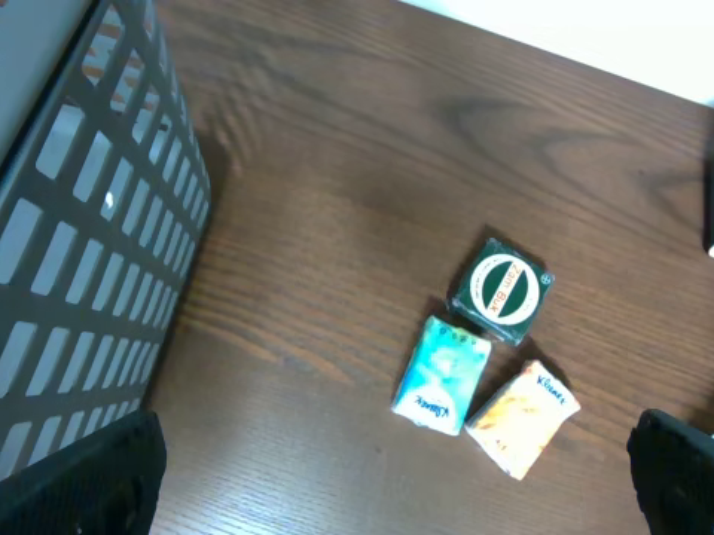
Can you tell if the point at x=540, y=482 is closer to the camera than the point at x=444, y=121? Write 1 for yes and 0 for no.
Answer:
1
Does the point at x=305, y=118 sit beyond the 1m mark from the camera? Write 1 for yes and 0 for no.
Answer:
0
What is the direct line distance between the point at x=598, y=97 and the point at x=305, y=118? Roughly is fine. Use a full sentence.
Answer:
Taking depth into account, the point at x=598, y=97 and the point at x=305, y=118 are 0.28m apart.
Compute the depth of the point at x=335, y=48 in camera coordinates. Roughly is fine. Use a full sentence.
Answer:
The depth of the point at x=335, y=48 is 0.44m.
